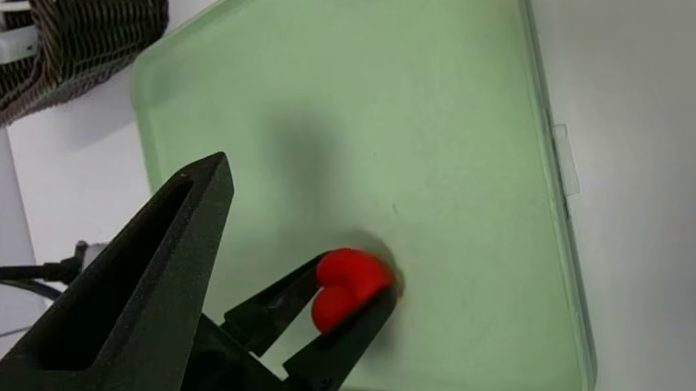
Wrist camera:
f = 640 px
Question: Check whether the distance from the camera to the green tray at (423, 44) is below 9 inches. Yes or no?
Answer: no

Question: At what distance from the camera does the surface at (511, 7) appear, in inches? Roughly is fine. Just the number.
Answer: 11

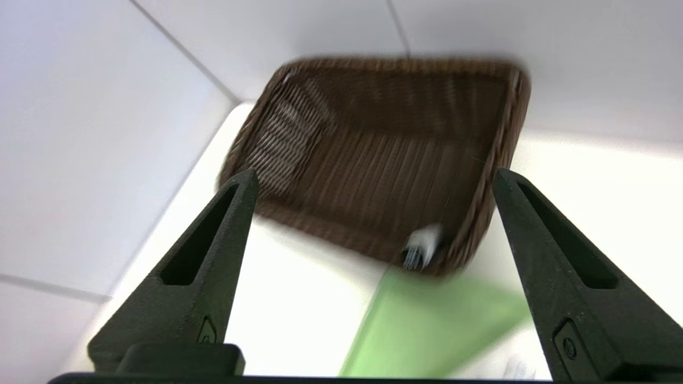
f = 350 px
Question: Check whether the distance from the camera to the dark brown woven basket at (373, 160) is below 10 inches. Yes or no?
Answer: no

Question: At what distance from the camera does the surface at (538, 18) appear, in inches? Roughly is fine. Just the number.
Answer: 10

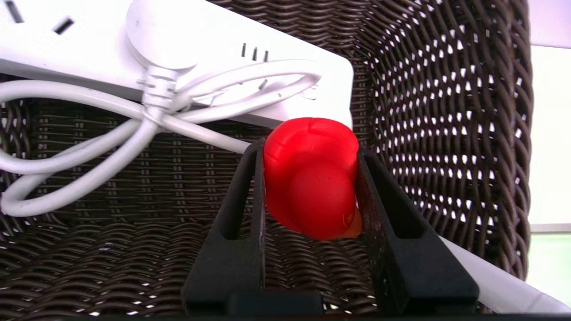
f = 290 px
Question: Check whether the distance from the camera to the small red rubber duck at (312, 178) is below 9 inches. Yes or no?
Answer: yes

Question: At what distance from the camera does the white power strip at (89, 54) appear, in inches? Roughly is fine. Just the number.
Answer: 4

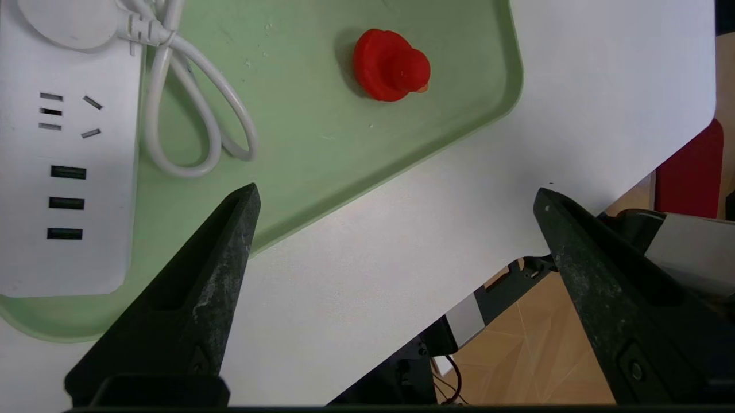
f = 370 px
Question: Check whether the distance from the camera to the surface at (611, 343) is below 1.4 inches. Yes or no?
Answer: no

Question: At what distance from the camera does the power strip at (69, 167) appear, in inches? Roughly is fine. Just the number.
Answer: 6

